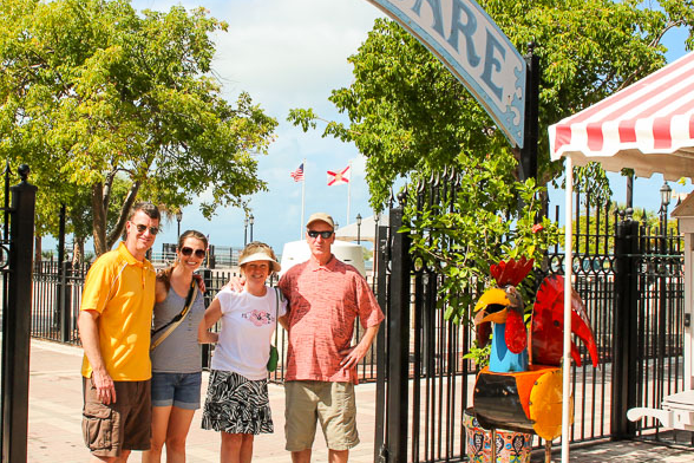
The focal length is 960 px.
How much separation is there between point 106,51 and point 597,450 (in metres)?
13.5

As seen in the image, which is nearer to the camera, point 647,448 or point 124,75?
point 647,448

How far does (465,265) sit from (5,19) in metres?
16.3

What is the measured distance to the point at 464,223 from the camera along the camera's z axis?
7166mm

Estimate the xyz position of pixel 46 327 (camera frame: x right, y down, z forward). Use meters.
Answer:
(-6.15, 1.97, 19.50)

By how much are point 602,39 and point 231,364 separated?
33.8 feet

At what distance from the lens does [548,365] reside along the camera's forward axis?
6.42 metres

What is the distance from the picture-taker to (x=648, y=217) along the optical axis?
10.3 m

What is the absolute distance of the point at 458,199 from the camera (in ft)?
24.1

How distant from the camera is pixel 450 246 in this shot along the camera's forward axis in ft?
24.3

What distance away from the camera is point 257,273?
6116 millimetres

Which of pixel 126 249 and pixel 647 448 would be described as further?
pixel 647 448

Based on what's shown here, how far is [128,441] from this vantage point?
5419 mm

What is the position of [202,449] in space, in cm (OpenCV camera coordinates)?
(-134, 201, 889)

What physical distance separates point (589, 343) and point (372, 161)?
1024cm

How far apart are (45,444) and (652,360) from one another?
617 cm

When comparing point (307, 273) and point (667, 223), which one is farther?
point (667, 223)

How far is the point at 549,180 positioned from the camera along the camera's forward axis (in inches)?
640

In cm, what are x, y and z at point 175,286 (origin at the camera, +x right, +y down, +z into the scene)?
(-104, 33, 579)

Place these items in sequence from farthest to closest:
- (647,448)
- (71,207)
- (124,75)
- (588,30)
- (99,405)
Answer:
1. (71,207)
2. (124,75)
3. (588,30)
4. (647,448)
5. (99,405)

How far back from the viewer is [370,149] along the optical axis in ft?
52.5

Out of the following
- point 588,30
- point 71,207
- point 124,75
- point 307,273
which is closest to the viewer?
point 307,273

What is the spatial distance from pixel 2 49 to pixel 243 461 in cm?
1579
